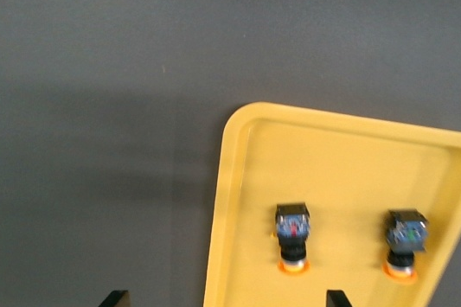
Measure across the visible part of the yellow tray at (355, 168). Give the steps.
True size ≈ 26.8 cm
Edge pixels: (212, 223), (449, 258)
Size in pixels = √((449 - 212)² + (258 - 223)²) = 240 px
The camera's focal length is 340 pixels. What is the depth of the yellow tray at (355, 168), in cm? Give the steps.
Depth = focal length × true size / size in pixels = 340 × 26.8 / 240 = 38.0 cm
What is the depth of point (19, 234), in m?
0.407
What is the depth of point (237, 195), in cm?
37.1
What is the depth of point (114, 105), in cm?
34.1
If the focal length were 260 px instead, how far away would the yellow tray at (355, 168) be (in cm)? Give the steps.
Depth = focal length × true size / size in pixels = 260 × 26.8 / 240 = 29.0 cm
